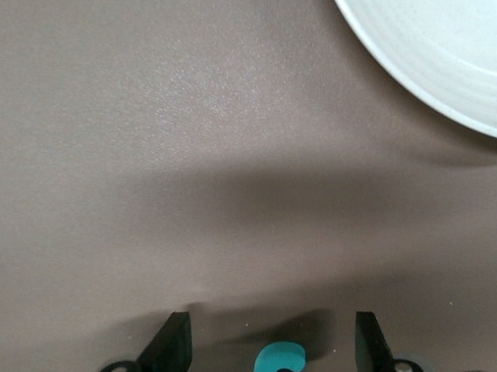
**Question:** You're looking through the wrist camera. How would you move to aim straight at the cream-white plate @ (491, 33)?
**Answer:** For the TCP to aim directly at the cream-white plate @ (491, 33), the required in-plane correction is 91 millimetres to the right and 125 millimetres up.

